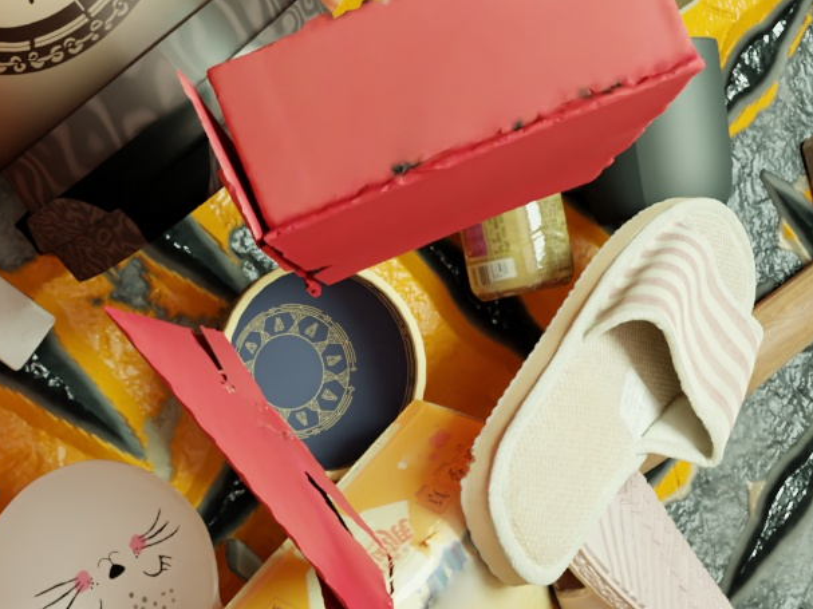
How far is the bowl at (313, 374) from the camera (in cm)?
64.4
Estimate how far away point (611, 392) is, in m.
0.584
